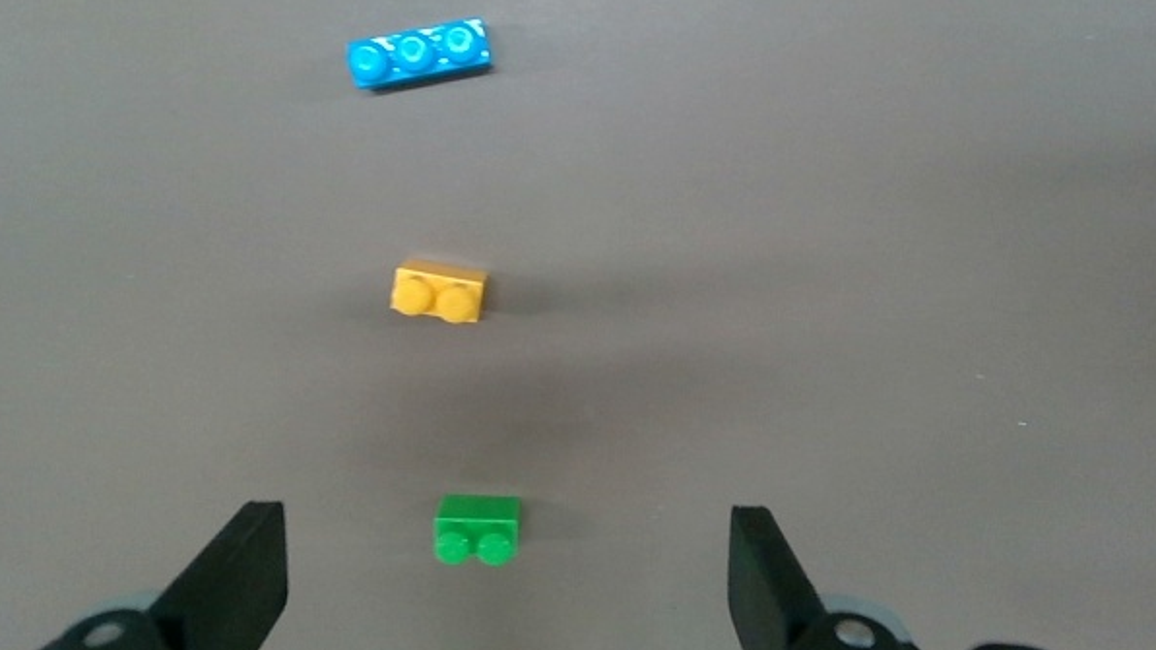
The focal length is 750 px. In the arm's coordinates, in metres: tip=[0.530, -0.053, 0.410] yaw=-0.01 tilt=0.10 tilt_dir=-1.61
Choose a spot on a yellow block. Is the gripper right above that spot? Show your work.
Yellow block: pixel (429, 288)
Spot straight below the gripper: (547, 216)
Gap right in the picture ~ -0.085 m
Gap up in the picture ~ -0.044 m
Picture right, in the arm's axes = (cos(yaw), sin(yaw)) = (cos(-0.01), sin(-0.01)) = (1.000, -0.010)
Picture up, in the arm's axes = (-sin(yaw), cos(yaw)) = (0.010, 1.000)
Move = gap right * picture right + gap up * picture up = -0.085 * (1.000, -0.010) + (-0.044) * (0.010, 1.000) = (-0.085, -0.043) m
Goal = tip + move = (0.530, -0.053) + (-0.085, -0.043) = (0.445, -0.096) m
Distance to move = sqrt((-0.085)**2 + (-0.043)**2) = 0.095 m
Lined up (within 0.02 m)? 0.095 >= 0.02, so no
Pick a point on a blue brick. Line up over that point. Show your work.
Blue brick: pixel (417, 55)
Spot straight below the gripper: (547, 216)
Gap right in the picture ~ -0.084 m
Gap up in the picture ~ 0.120 m
Picture right, in the arm's axes = (cos(yaw), sin(yaw)) = (cos(-0.01), sin(-0.01)) = (1.000, -0.010)
Picture up, in the arm's axes = (-sin(yaw), cos(yaw)) = (0.010, 1.000)
Move = gap right * picture right + gap up * picture up = -0.084 * (1.000, -0.010) + 0.120 * (0.010, 1.000) = (-0.083, 0.121) m
Goal = tip + move = (0.530, -0.053) + (-0.083, 0.121) = (0.447, 0.068) m
Distance to move = sqrt((-0.083)**2 + 0.121**2) = 0.147 m
Lined up already (within 0.02 m)? 0.147 >= 0.02, so no
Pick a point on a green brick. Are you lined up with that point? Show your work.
Green brick: pixel (478, 524)
Spot straight below the gripper: (547, 216)
Gap right in the picture ~ -0.057 m
Gap up in the picture ~ -0.233 m
Picture right, in the arm's axes = (cos(yaw), sin(yaw)) = (cos(-0.01), sin(-0.01)) = (1.000, -0.010)
Picture up, in the arm's axes = (-sin(yaw), cos(yaw)) = (0.010, 1.000)
Move = gap right * picture right + gap up * picture up = -0.057 * (1.000, -0.010) + (-0.233) * (0.010, 1.000) = (-0.059, -0.232) m
Goal = tip + move = (0.530, -0.053) + (-0.059, -0.232) = (0.471, -0.285) m
Distance to move = sqrt((-0.059)**2 + (-0.232)**2) = 0.239 m
Lined up (within 0.02 m)? 0.239 >= 0.02, so no
